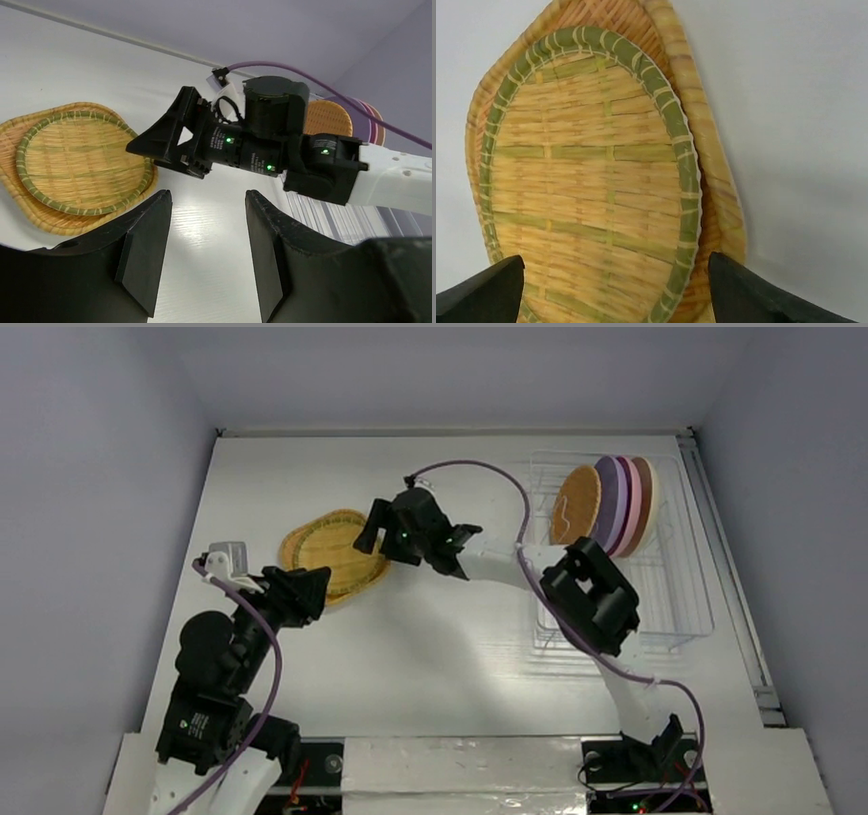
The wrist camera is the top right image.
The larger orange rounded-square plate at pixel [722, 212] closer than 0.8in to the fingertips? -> nope
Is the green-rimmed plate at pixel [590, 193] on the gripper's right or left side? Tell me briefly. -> left
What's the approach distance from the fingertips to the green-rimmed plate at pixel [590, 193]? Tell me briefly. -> About 2.2in along the axis.
